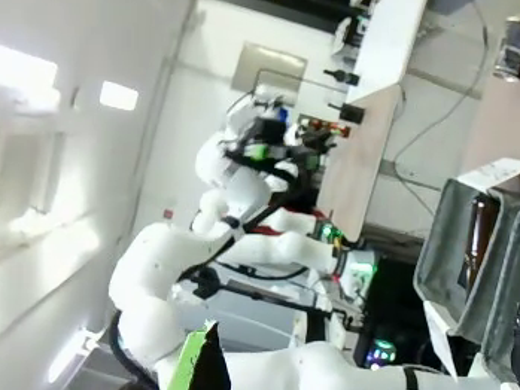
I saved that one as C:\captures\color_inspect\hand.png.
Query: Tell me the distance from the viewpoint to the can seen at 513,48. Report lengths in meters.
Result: Around 0.77 m
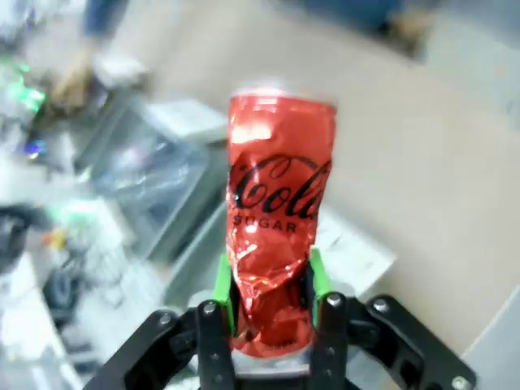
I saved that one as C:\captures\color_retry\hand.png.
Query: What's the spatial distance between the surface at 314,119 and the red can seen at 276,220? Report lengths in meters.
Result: Around 0.04 m
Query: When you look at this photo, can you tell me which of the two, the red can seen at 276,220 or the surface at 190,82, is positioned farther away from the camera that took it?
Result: The surface at 190,82
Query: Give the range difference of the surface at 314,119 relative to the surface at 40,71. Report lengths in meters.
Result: Around -1.12 m
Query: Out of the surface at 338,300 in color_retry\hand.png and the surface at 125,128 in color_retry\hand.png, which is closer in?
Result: The surface at 338,300 in color_retry\hand.png
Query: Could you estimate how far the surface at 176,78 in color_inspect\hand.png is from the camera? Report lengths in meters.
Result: Around 5.43 m
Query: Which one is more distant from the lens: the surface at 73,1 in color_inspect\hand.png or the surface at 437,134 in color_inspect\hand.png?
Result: The surface at 73,1 in color_inspect\hand.png
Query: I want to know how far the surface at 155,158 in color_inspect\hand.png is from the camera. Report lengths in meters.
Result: Around 5.52 m
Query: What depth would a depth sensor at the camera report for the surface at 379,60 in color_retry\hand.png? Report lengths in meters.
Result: Around 0.36 m
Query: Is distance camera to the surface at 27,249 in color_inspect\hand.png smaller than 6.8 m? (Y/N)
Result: Y
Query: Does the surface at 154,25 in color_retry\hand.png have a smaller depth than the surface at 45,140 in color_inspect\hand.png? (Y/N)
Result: Y
